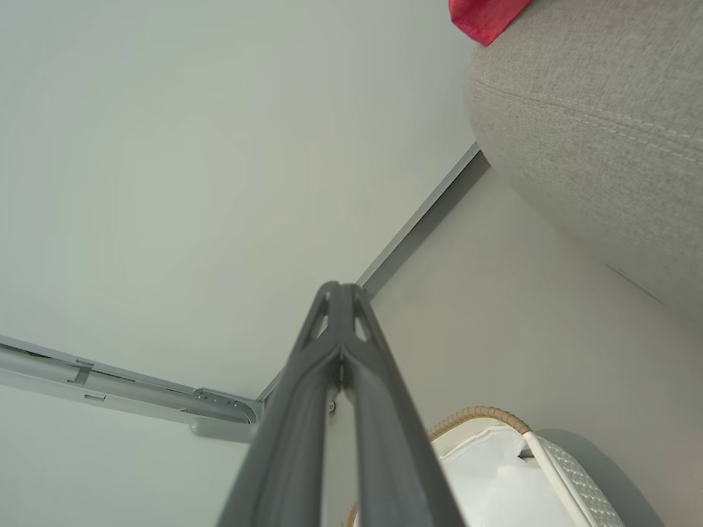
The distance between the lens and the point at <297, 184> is 65.6 cm.
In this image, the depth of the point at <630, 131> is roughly 19.9 cm.
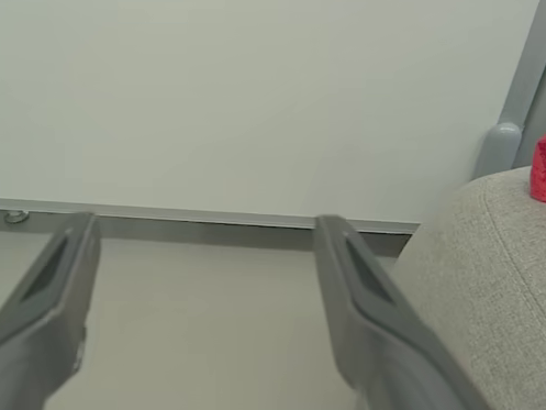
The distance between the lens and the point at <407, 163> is 71.2 cm.
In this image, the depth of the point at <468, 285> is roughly 36.2 cm.
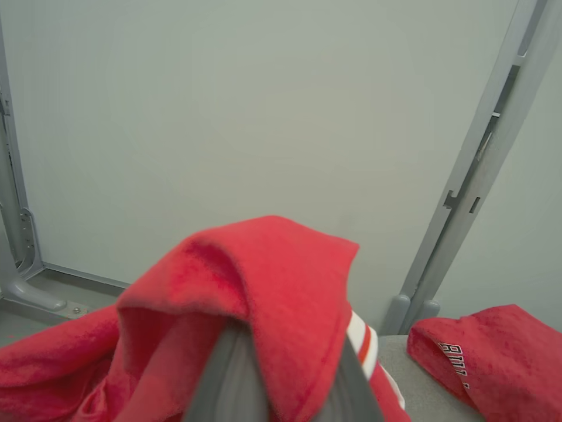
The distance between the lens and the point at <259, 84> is 54.1 cm.
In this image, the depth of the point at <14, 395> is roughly 11.7 cm.
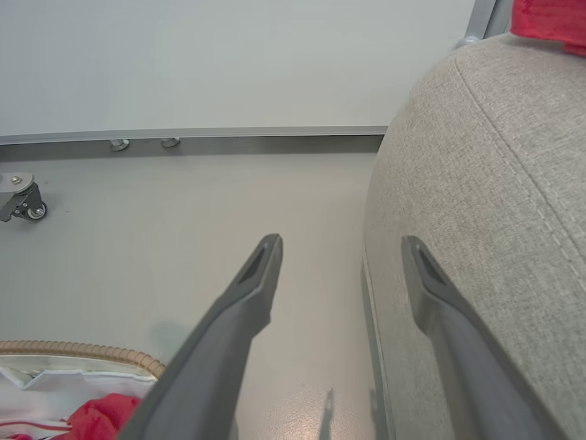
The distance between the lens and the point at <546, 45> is 16.0 cm.
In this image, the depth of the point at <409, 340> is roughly 18.0 cm.
